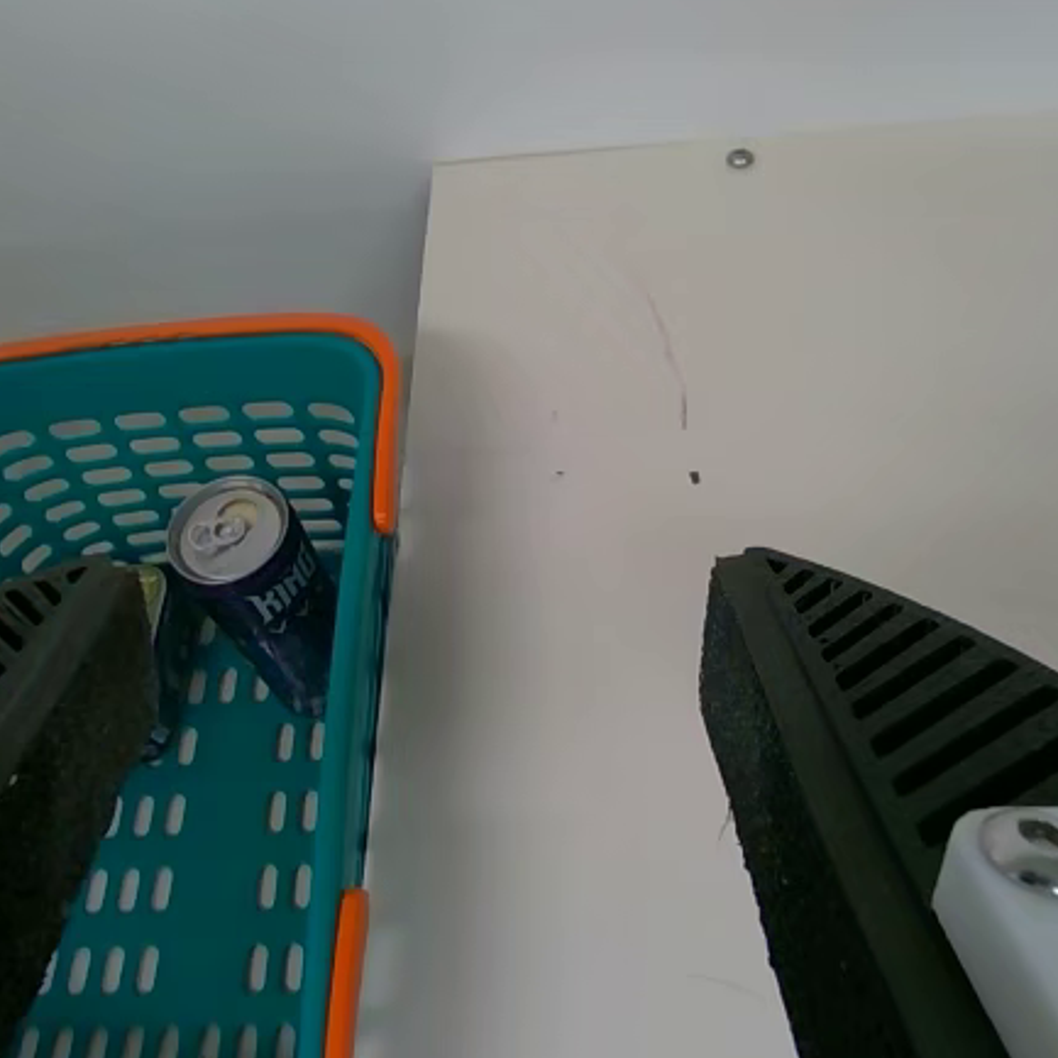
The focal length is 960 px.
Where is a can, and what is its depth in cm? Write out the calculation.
Position in the image: (238, 546)
Edges: (223, 630), (317, 558)
Span in pixels = √((317 - 223)² + (630 - 558)²) = 118 px
Real span ≈ 5.1 cm
Depth = focal length × real span / span in pixels = 960 × 5.1 / 118 = 41.5 cm
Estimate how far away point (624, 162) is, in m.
0.522
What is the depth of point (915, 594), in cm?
36.6
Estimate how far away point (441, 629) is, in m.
0.386
